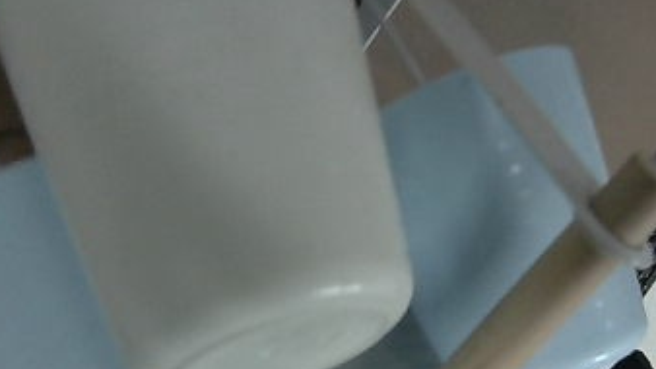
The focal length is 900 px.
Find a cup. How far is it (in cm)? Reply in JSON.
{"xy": [171, 2], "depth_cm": 15.9}
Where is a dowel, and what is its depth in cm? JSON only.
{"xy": [637, 199], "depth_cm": 17.1}
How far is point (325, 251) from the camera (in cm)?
16.1
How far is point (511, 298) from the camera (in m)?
0.187
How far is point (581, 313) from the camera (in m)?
0.230
